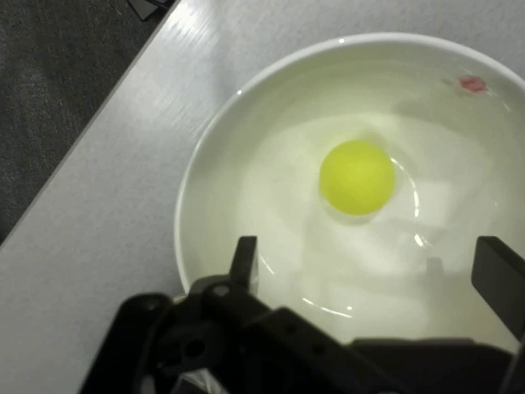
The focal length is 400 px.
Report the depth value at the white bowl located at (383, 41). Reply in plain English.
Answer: Looking through the camera, the white bowl located at (383, 41) is about 148 mm away.
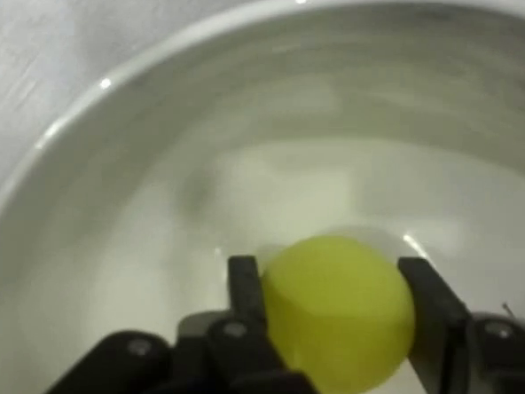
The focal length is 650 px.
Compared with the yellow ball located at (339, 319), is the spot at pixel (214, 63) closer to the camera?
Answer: yes
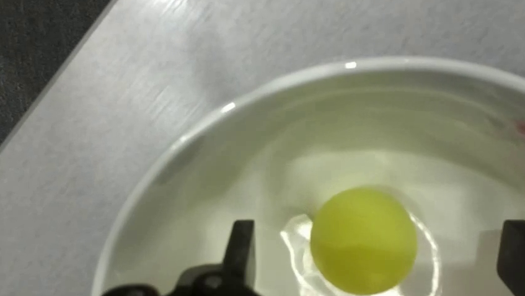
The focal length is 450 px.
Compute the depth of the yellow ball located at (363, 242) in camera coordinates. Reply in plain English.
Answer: Seen from the camera, the yellow ball located at (363, 242) lies at a depth of 156 mm.
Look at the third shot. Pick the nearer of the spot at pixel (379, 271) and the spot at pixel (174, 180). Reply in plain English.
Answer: Between the spot at pixel (379, 271) and the spot at pixel (174, 180), the one closer to the camera is the spot at pixel (174, 180).
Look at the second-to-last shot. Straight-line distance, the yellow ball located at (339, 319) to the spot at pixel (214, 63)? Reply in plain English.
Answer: Measured in 3D, the distance from the yellow ball located at (339, 319) to the spot at pixel (214, 63) is 67 mm.
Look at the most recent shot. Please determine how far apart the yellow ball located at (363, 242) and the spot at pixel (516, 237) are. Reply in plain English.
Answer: As the crow flies, the yellow ball located at (363, 242) to the spot at pixel (516, 237) is 49 mm.
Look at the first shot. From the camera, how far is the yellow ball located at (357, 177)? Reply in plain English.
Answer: The camera is separated from the yellow ball located at (357, 177) by 198 mm.
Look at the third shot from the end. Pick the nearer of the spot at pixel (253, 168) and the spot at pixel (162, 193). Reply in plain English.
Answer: Of the spot at pixel (253, 168) and the spot at pixel (162, 193), the lower depth value goes to the spot at pixel (253, 168).
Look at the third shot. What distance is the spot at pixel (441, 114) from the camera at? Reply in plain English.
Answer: The range from the camera to the spot at pixel (441, 114) is 137 mm.
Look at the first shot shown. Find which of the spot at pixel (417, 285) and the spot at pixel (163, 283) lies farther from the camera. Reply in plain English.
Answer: For the spot at pixel (417, 285) versus the spot at pixel (163, 283), the deeper object is the spot at pixel (163, 283).
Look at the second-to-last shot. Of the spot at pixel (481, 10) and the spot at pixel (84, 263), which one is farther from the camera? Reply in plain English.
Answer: Of the pair the spot at pixel (84, 263) and the spot at pixel (481, 10), the one farther out is the spot at pixel (84, 263).
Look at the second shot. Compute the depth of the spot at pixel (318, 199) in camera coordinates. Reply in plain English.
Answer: The estimated depth of the spot at pixel (318, 199) from the camera is 183 mm.
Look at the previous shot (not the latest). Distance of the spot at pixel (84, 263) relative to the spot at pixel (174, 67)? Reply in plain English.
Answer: As the crow flies, the spot at pixel (174, 67) to the spot at pixel (84, 263) is 70 mm.
